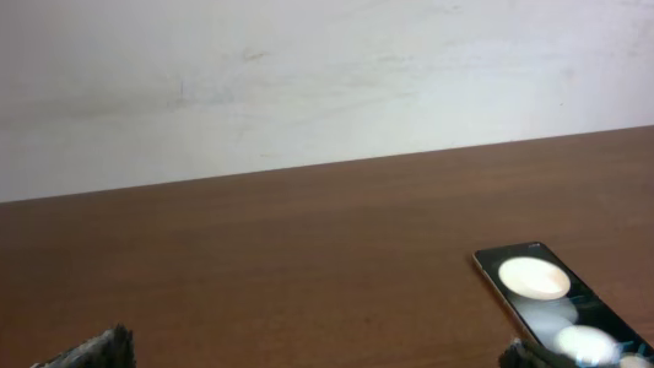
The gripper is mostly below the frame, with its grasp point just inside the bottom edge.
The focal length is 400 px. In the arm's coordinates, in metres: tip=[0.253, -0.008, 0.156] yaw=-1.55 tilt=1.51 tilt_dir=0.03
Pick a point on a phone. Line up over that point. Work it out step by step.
Phone: pixel (567, 319)
Spot straight below the gripper: below the picture
Offset right in the picture ≈ 0.168 m
Offset up in the picture ≈ 0.158 m
Picture right, in the arm's axes = (cos(yaw), sin(yaw)) = (cos(-1.55), sin(-1.55)) = (0.021, -1.000)
Picture up, in the arm's axes = (-sin(yaw), cos(yaw)) = (1.000, 0.021)
Move = offset right × picture right + offset up × picture up = 0.168 × (0.021, -1.000) + 0.158 × (1.000, 0.021) = (0.162, -0.165) m
Target = tip + move = (0.253, -0.008) + (0.162, -0.165) = (0.415, -0.173) m
Distance to move = √(0.162² + (-0.165)²) = 0.231 m
Lined up to begin with (within 0.02 m)? 0.231 ≥ 0.02, so no
